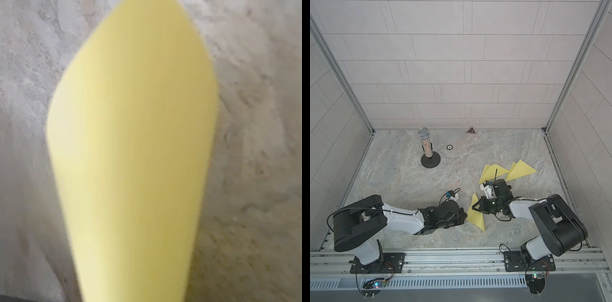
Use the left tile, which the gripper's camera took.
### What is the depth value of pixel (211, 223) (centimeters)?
9.5

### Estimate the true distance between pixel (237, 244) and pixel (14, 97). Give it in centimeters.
10.6

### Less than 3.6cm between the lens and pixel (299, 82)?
nope

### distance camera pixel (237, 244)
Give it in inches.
3.6

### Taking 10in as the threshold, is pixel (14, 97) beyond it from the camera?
nope

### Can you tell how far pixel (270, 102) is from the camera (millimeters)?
78

